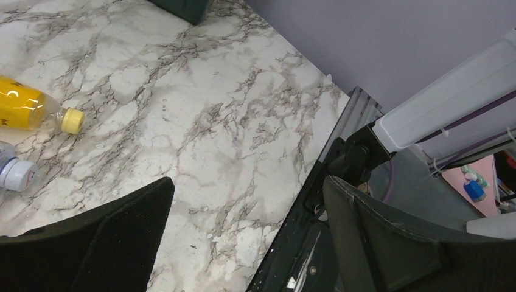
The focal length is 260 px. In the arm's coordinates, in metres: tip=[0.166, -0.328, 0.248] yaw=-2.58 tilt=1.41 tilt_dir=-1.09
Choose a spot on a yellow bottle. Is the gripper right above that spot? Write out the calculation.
Yellow bottle: pixel (29, 107)
Going straight down, the gripper lands at: (170, 247)
Error right in the picture ~ -0.183 m
Error up in the picture ~ 0.128 m
Picture right, in the arm's axes = (cos(yaw), sin(yaw)) = (cos(-2.58), sin(-2.58)) = (-0.846, -0.533)
Picture up, in the arm's axes = (-sin(yaw), cos(yaw)) = (0.533, -0.846)
Move = error right * picture right + error up * picture up = -0.183 * (-0.846, -0.533) + 0.128 * (0.533, -0.846) = (0.223, -0.011) m
New position = tip + move = (0.166, -0.328) + (0.223, -0.011) = (0.389, -0.339) m
Length of the move = sqrt(0.223**2 + (-0.011)**2) = 0.223 m
Lined up (within 0.02 m)? 0.223 >= 0.02, so no
